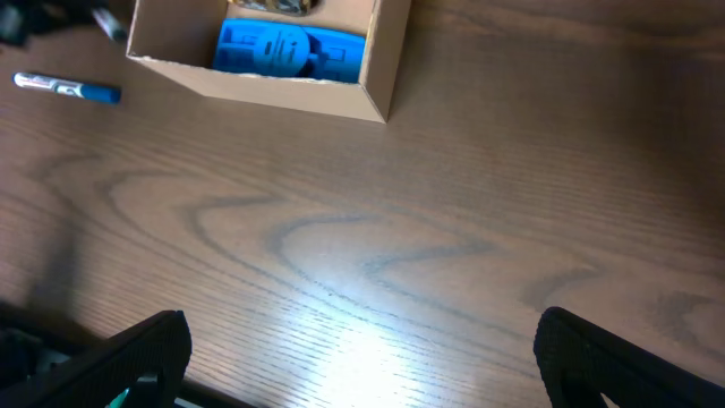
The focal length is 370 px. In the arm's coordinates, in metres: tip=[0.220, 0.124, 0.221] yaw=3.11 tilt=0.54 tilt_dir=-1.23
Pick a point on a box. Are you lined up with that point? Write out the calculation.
Box: pixel (177, 24)
Going straight down, the gripper lands at: (416, 260)
Offset right in the picture ≈ -0.202 m
Offset up in the picture ≈ 0.204 m
Picture right, in the arm's axes = (cos(yaw), sin(yaw)) = (cos(3.11), sin(3.11)) = (-1.000, 0.032)
Picture up, in the arm's axes = (-sin(yaw), cos(yaw)) = (-0.032, -1.000)
Move = offset right × picture right + offset up × picture up = -0.202 × (-1.000, 0.032) + 0.204 × (-0.032, -1.000) = (0.195, -0.210) m
New position = tip + move = (0.220, 0.124) + (0.195, -0.210) = (0.415, -0.086) m
Length of the move = √(0.195² + (-0.210)²) = 0.287 m
Lined up (within 0.02 m)? 0.287 ≥ 0.02, so no
